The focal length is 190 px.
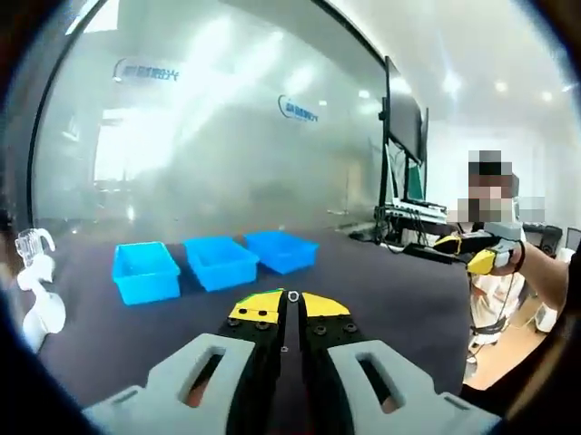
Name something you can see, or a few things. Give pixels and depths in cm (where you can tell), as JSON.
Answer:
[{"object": "frosted glass wall", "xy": [227, 136]}, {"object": "dark table", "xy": [390, 300], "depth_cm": 30.1}]

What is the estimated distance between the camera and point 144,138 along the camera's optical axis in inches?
15.63

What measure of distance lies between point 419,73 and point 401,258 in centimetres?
227.4

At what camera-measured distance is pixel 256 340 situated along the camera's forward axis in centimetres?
6.1

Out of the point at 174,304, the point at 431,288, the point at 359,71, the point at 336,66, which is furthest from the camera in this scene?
the point at 359,71

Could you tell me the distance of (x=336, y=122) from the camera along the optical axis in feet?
3.177

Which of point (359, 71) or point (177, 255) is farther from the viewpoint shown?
point (359, 71)

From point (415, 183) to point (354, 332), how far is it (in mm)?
1470

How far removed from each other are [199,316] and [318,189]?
80.0 cm

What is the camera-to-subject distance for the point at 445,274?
1.270ft

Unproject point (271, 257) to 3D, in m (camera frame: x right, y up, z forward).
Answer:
(-0.054, -0.108, 0.418)

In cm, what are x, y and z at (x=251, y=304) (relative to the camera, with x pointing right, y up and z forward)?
(-2.2, -4.7, 8.5)

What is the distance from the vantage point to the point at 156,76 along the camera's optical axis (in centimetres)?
36.1

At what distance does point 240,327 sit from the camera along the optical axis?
0.067m

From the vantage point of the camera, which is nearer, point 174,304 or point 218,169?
point 174,304

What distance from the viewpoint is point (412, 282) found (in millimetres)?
367

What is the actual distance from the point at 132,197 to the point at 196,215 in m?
0.220

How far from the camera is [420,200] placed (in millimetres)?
1175
